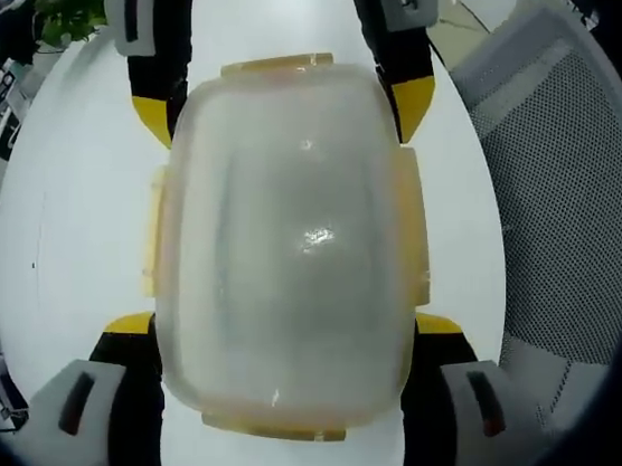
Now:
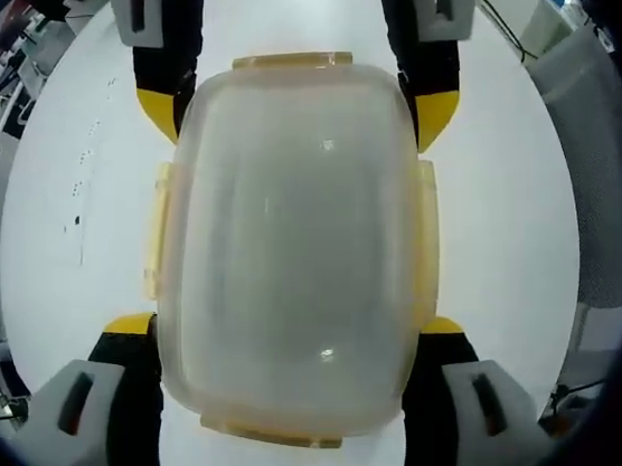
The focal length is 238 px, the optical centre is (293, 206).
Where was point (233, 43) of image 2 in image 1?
[110, 121]
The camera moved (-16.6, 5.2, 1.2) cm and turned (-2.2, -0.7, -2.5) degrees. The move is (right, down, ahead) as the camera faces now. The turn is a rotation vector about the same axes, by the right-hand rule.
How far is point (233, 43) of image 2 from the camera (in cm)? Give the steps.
In image 1: (110, 121)
Lens distortion: too large to triangulate
Depth ~ 21.5 cm
